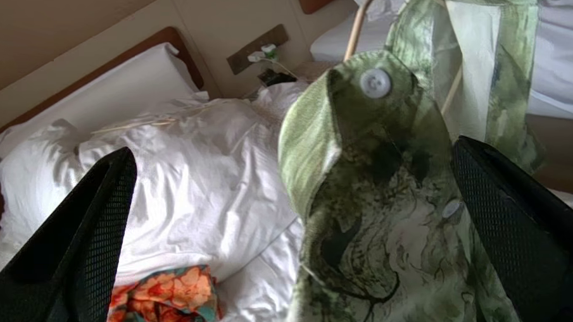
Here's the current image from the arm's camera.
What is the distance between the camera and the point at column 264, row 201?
I'd estimate 0.97m.
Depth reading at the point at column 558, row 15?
Around 1.20m.
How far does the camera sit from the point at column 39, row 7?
Its depth is about 1.42m.
